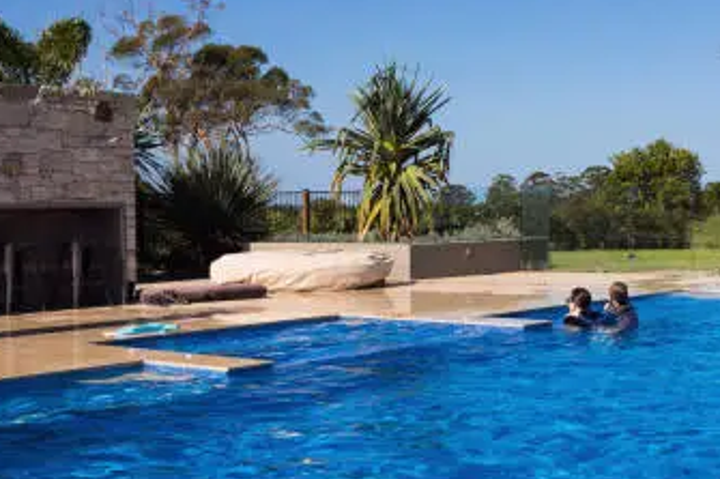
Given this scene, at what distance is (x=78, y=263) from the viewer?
50.7 feet

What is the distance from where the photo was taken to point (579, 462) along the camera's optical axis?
7746mm

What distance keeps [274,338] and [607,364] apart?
3.78 meters

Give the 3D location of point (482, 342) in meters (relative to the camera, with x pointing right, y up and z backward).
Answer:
(1.40, -1.18, -12.74)

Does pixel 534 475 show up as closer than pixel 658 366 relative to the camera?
Yes

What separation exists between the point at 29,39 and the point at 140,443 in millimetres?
27095

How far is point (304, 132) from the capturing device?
4640 cm

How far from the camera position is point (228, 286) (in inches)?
640

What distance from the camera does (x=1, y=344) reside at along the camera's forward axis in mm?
11527

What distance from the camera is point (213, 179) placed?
845 inches

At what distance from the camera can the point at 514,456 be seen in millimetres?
7938

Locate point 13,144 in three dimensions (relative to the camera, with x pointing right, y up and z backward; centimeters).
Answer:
(-515, 143, -1722)

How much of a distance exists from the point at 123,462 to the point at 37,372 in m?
2.23

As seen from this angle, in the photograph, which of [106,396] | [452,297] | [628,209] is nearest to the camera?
[106,396]

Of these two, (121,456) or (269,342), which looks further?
(269,342)

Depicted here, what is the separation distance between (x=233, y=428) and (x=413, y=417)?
146cm

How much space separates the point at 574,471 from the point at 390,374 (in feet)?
11.6

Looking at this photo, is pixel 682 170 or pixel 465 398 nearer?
pixel 465 398

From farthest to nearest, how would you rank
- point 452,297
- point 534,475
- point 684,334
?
point 452,297
point 684,334
point 534,475

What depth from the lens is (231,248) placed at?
21.8 metres

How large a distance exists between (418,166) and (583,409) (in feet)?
39.1

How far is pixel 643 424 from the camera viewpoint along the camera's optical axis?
8.94 metres

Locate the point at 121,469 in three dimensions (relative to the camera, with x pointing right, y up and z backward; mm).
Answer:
(-1543, -1496, -7532)
